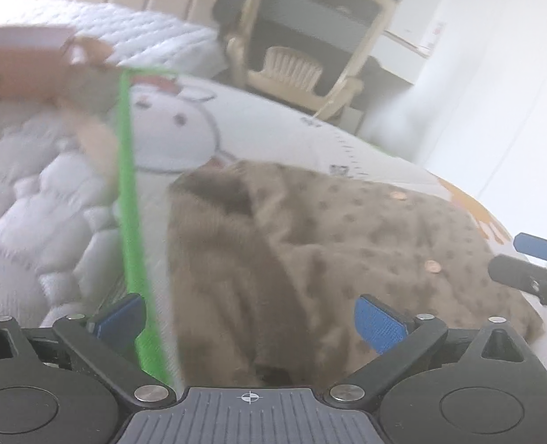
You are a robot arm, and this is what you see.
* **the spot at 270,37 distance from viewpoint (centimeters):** 101
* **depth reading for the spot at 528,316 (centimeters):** 25
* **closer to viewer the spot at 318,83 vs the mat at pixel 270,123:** mat at pixel 270,123
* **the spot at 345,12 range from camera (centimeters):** 92
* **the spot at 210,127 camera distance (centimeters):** 36
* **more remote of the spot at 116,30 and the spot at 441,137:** spot at 441,137
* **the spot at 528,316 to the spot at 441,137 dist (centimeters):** 116
